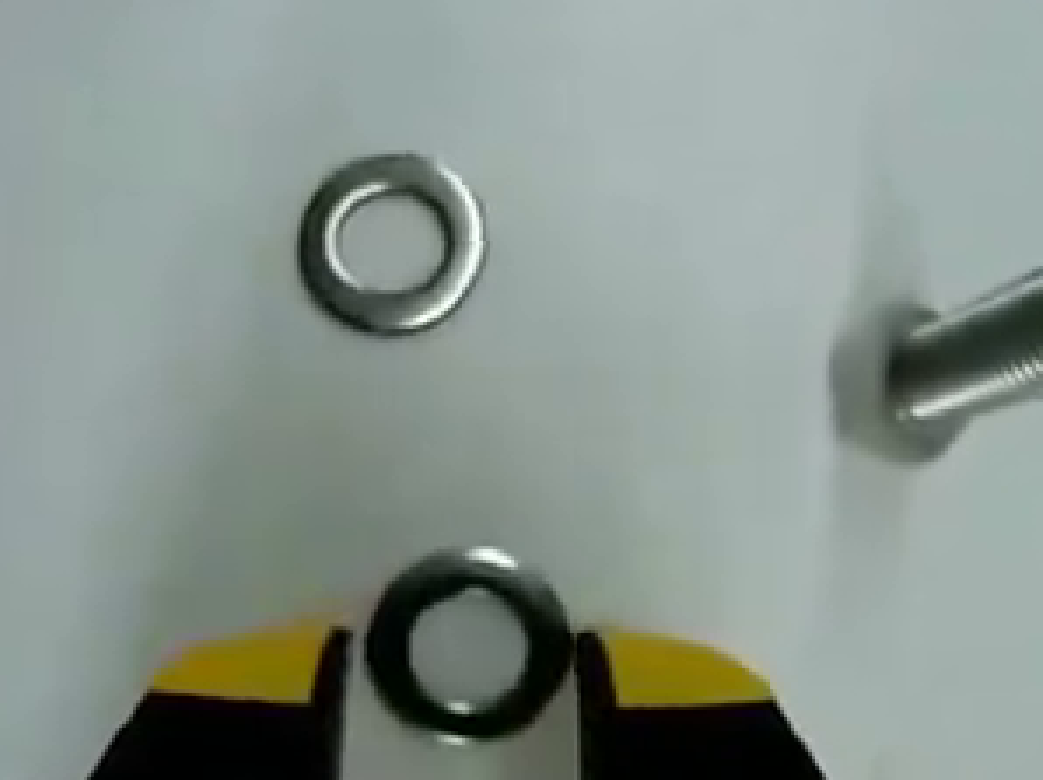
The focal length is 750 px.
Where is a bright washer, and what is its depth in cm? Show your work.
Position in the image: (330, 239)
Edge pixels: (309, 202), (474, 285)
Apparent size = √((474 − 309)² + (285 − 202)²) = 185 px
Actual size ≈ 3.6 cm
Distance from the camera = focal length × actual size / apparent size = 750 × 3.6 / 185 = 14.6 cm
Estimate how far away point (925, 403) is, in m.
0.112
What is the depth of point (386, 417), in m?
0.132
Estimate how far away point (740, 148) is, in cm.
14.5
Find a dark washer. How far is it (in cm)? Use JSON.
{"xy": [467, 575], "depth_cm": 12.4}
